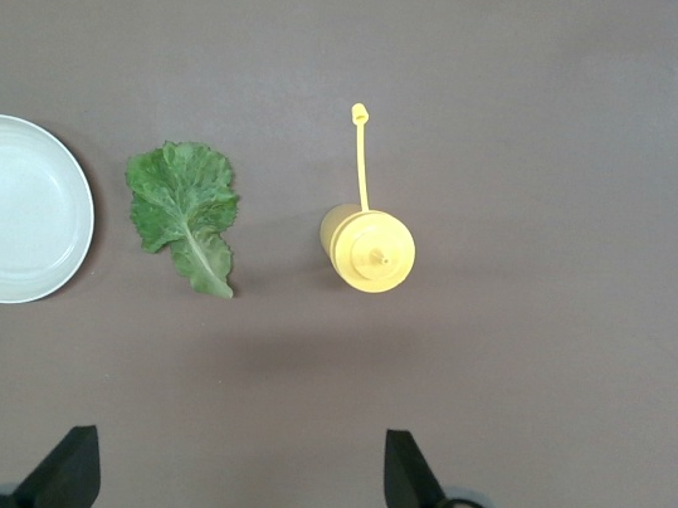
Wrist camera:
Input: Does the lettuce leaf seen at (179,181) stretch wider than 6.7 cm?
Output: Yes
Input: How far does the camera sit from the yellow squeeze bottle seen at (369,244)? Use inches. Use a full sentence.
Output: Seen from the camera, the yellow squeeze bottle seen at (369,244) lies at a depth of 14.3 in.
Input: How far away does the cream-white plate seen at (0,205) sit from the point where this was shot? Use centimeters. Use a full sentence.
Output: The distance between the lens and the cream-white plate seen at (0,205) is 52.9 cm.
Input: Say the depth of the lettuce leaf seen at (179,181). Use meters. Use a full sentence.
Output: In this image, the depth of the lettuce leaf seen at (179,181) is roughly 0.516 m.
